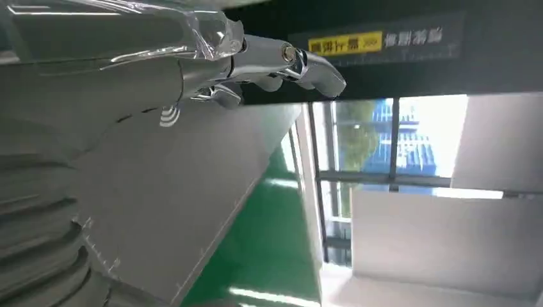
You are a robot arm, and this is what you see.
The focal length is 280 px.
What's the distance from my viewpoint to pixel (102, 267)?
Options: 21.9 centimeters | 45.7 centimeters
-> 21.9 centimeters
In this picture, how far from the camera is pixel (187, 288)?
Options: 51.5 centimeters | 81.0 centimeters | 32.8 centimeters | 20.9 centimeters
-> 32.8 centimeters
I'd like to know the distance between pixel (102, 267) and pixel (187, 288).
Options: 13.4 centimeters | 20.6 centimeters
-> 13.4 centimeters
